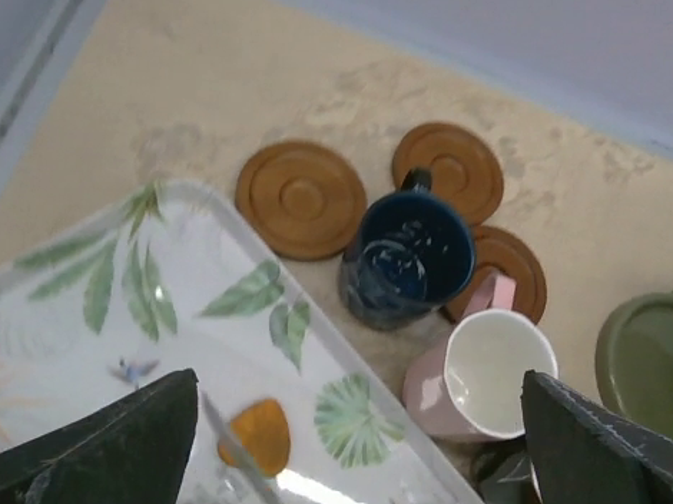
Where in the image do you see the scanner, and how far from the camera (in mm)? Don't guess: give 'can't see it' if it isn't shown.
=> can't see it
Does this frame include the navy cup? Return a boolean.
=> true
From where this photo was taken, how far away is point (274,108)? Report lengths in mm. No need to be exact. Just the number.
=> 513
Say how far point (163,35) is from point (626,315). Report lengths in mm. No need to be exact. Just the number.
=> 489
